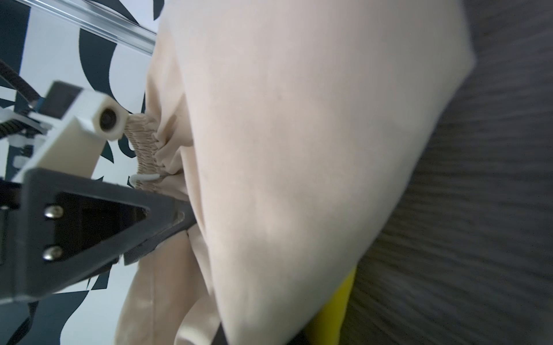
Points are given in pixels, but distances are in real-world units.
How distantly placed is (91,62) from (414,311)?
51.9 cm

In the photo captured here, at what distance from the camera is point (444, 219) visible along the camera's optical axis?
62 millimetres

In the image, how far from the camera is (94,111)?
0.490 feet

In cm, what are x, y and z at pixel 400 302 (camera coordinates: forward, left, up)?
(7.0, -4.9, -4.3)

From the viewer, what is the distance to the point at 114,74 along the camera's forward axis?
369 mm

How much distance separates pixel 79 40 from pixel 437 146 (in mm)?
517

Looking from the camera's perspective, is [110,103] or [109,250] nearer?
[109,250]

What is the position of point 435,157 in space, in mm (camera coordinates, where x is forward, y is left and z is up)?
(64, -56, 5)

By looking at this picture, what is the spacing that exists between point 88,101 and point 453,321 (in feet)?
0.768

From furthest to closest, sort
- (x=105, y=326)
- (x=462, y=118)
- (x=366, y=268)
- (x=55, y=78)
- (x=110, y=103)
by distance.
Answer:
(x=105, y=326) → (x=55, y=78) → (x=110, y=103) → (x=366, y=268) → (x=462, y=118)

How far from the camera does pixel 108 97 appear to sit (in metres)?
0.156

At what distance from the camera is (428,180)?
0.065 m

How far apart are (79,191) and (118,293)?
1.367 ft

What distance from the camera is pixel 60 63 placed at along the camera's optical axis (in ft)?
1.090

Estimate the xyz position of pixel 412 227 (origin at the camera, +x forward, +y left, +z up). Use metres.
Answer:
(0.069, -0.053, -0.018)

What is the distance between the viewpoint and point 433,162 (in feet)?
0.211

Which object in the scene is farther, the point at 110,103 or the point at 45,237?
the point at 110,103

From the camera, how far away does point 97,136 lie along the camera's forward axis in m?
0.163

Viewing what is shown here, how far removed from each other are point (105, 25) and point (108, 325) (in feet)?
1.803

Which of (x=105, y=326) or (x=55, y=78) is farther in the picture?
(x=105, y=326)

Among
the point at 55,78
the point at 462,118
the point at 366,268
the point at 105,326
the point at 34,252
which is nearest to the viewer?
the point at 462,118

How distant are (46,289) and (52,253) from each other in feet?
0.057

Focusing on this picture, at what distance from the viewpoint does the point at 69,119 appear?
0.146m
